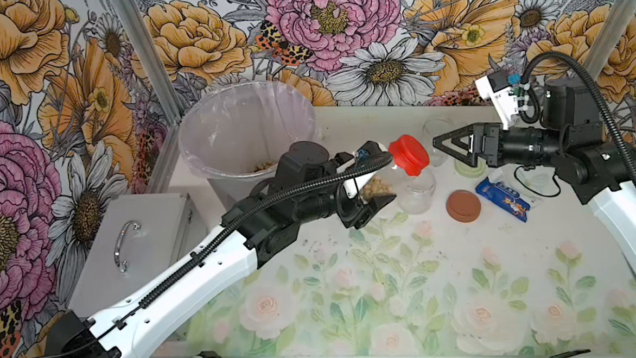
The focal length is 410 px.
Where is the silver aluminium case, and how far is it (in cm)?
(129, 227), 77.0 cm
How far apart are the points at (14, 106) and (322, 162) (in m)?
0.537
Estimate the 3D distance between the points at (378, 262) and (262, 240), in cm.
46.9
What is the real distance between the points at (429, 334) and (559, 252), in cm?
36.5
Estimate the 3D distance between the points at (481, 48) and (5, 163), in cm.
104.6
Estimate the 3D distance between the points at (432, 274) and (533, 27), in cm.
67.7
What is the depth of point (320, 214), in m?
0.622
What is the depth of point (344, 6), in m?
1.020
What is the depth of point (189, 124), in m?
0.835
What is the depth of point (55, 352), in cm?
40.8
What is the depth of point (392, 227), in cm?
98.9
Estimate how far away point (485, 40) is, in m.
1.096
